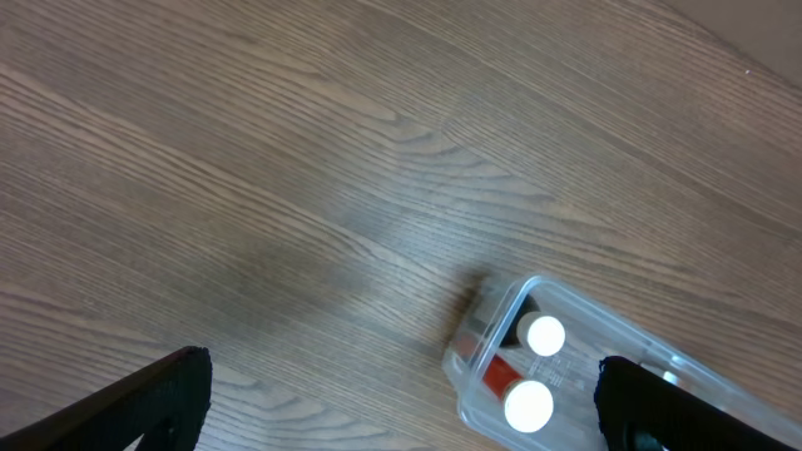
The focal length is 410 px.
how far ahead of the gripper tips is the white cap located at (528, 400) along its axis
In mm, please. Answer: 123mm
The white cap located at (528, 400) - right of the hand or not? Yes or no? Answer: Yes
